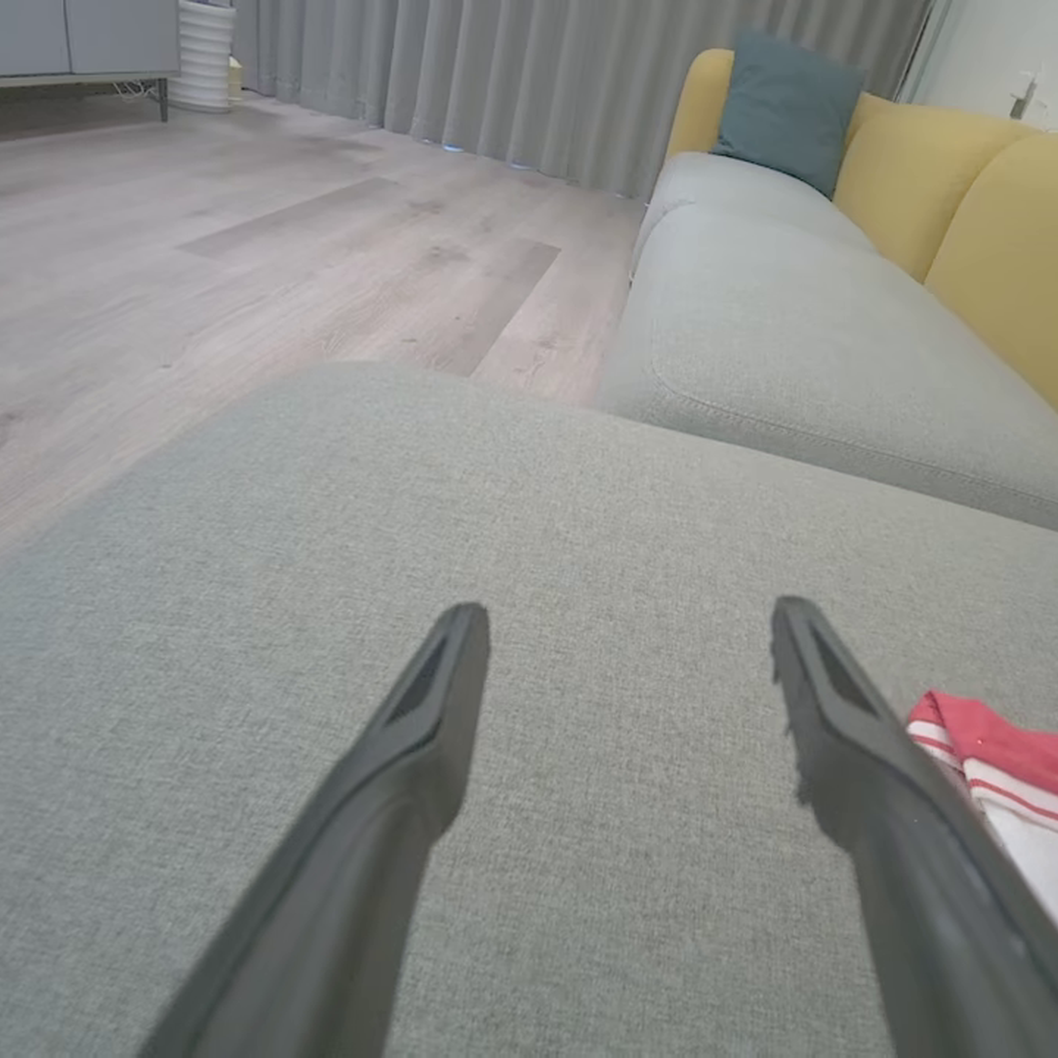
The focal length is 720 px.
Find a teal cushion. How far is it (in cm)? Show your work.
Pixel: (792, 85)
Opposite edges: (730, 93), (845, 132)
Size in pixels = sqrt((845 - 730)^2 + (132 - 93)^2) = 121 px
Real size: about 42.8 cm
Distance from the camera = focal length * real size / size in pixels = 720 * 42.8 / 121 = 254.7 cm
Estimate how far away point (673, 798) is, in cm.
24.9
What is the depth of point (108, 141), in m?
2.12
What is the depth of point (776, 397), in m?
0.69
